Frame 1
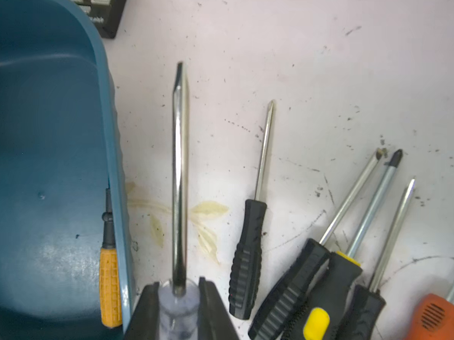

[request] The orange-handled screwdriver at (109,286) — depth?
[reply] About 164 mm
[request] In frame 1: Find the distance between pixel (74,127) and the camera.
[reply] About 185 mm
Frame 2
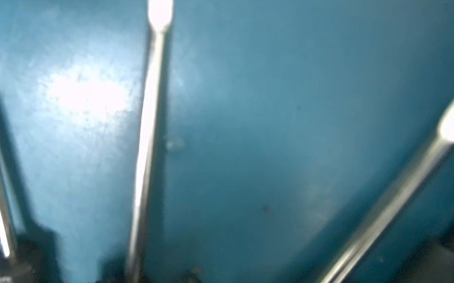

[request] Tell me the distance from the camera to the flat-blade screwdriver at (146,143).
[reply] About 82 mm
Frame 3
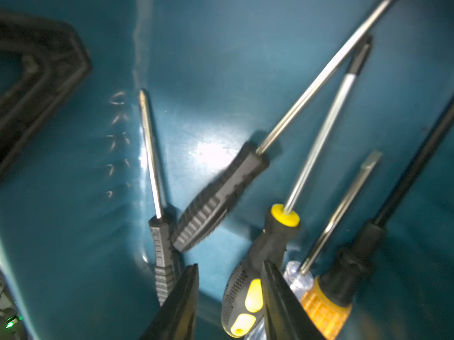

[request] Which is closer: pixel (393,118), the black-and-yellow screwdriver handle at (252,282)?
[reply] Pixel (393,118)
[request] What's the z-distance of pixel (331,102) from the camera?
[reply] About 85 mm
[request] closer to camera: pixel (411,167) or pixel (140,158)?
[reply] Pixel (411,167)
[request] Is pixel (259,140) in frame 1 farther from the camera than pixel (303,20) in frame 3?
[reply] Yep
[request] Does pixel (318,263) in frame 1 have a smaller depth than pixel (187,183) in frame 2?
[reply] Nope
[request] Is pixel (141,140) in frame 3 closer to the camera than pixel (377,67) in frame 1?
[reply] Yep
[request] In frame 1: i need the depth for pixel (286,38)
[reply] About 214 mm
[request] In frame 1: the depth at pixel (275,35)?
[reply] About 215 mm
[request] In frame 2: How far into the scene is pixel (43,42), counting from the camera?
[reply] About 74 mm
